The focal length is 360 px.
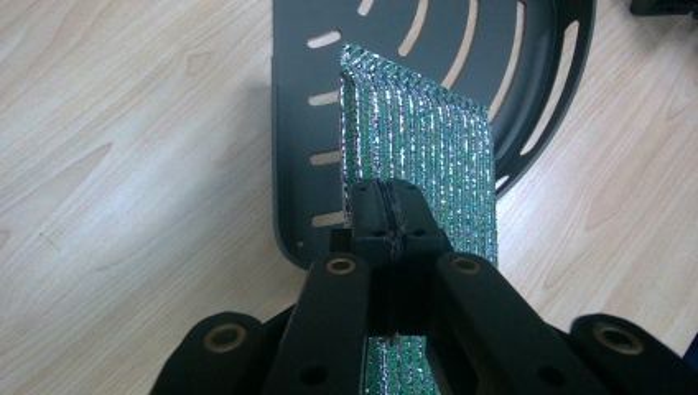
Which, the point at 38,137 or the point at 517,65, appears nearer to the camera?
the point at 38,137

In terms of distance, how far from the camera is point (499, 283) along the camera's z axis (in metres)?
0.068

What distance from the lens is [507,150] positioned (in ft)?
0.855

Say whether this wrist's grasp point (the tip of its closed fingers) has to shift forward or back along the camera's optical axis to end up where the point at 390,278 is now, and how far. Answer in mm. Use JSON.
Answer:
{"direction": "back", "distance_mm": 32}

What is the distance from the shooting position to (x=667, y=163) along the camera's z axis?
0.956 feet

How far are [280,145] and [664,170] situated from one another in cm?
30.8

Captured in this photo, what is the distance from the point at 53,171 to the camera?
0.209 m

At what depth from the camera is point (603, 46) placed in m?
0.292

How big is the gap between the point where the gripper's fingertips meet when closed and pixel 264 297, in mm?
137

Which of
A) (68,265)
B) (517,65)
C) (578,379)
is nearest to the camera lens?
(578,379)

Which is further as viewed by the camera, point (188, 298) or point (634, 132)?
point (634, 132)

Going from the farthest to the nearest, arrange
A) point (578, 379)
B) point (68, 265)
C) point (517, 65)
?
point (517, 65) → point (68, 265) → point (578, 379)

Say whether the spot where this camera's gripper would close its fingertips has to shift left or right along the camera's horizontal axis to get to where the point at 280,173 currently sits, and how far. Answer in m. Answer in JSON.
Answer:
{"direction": "left", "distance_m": 0.054}

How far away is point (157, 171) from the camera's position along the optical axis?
219mm

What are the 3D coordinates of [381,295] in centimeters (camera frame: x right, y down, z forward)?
(0.7, 2.2, 8.2)

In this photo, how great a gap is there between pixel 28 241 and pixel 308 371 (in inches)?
9.25

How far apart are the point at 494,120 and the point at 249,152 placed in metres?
0.177

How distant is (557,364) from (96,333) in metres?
0.240

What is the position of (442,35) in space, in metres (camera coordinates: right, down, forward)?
(0.069, -0.120, 0.264)

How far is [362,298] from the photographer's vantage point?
6.4 cm

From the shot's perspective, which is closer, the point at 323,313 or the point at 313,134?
the point at 323,313

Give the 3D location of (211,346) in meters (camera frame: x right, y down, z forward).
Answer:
(-0.022, 0.023, 0.056)

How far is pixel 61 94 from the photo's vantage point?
0.702 feet

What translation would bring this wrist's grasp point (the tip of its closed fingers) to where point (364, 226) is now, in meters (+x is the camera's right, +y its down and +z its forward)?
(-0.006, -0.001, -0.029)

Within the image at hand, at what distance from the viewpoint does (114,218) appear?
21.2cm

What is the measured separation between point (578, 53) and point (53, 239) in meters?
0.355

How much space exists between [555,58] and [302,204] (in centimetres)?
22.1
